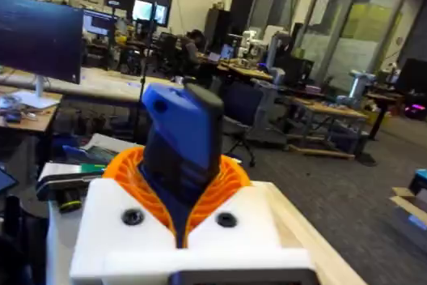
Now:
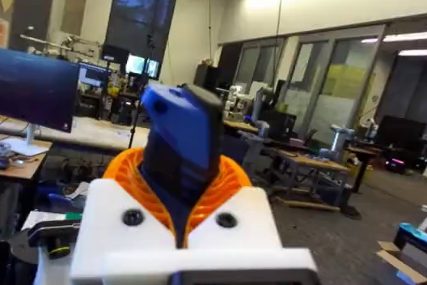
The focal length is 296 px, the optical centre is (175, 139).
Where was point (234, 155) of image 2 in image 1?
[246, 104]
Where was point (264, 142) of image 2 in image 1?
[279, 90]
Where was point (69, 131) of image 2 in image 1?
[78, 83]
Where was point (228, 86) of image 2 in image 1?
[241, 31]
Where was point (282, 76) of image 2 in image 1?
[299, 18]
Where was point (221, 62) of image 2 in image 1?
[233, 5]
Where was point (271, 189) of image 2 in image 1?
[284, 137]
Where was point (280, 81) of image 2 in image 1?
[297, 24]
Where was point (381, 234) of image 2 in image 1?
[396, 180]
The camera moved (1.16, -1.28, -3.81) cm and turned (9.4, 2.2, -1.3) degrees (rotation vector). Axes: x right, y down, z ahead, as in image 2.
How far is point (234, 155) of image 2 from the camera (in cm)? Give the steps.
Match in image 1: (246, 104)
Lens distortion: small
Corrected for the turn = (246, 104) rotated by (-9.4, -2.2, 1.3) degrees = (234, 154)
Parallax in y = 154 - 155 = -1 px, too small to triangulate
Depth by eye ≈ 368.2 cm
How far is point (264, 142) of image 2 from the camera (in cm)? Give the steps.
Match in image 1: (279, 90)
Lens distortion: small
Corrected for the turn = (279, 90) rotated by (-9.4, -2.2, 1.3) degrees = (266, 141)
Parallax in x = 266 - 264 = 2 px, too small to triangulate
Depth by eye ≈ 486.0 cm
